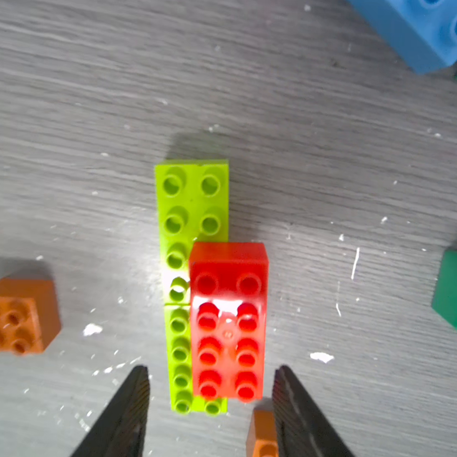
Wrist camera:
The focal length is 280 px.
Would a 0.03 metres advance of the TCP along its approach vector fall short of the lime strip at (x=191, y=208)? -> yes
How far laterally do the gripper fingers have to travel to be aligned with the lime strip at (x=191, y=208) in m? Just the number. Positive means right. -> -0.012
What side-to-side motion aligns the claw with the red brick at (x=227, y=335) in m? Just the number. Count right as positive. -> 0.004
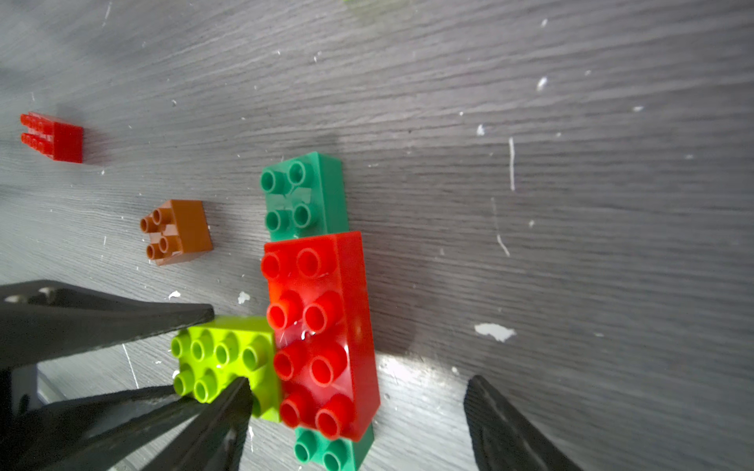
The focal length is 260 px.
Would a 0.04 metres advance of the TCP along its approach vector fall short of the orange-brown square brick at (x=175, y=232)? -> yes
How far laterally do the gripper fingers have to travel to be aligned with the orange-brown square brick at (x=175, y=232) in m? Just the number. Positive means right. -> -0.114
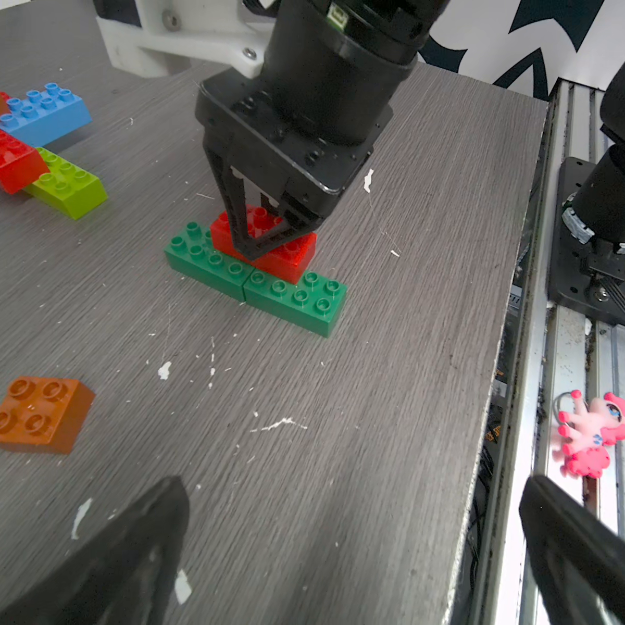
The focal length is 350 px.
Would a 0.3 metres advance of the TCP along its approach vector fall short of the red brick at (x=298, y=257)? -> no
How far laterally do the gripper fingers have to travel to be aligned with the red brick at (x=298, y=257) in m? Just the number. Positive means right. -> -0.032
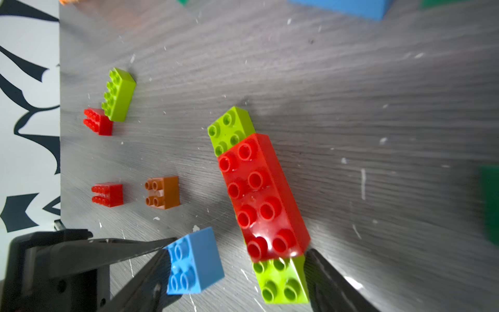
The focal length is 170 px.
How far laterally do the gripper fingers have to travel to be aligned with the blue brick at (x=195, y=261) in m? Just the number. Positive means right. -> -0.029
